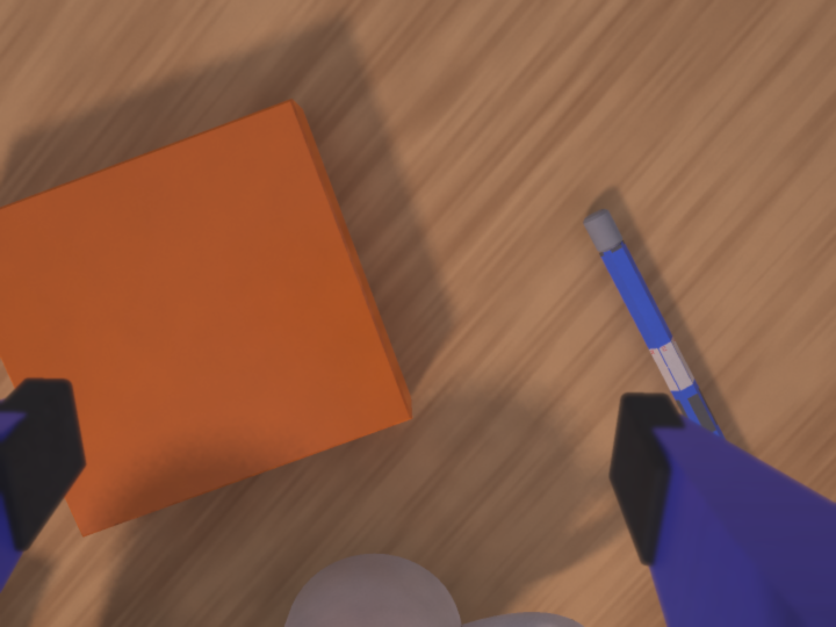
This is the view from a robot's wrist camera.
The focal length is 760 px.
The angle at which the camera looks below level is 81 degrees.
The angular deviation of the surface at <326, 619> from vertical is 3 degrees.
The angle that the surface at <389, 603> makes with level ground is 87 degrees.
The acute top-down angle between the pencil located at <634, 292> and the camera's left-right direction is 61 degrees.
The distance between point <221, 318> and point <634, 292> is 14.1 cm.
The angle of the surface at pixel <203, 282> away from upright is 90 degrees.
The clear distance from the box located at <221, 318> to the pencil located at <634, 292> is 7.8 cm.
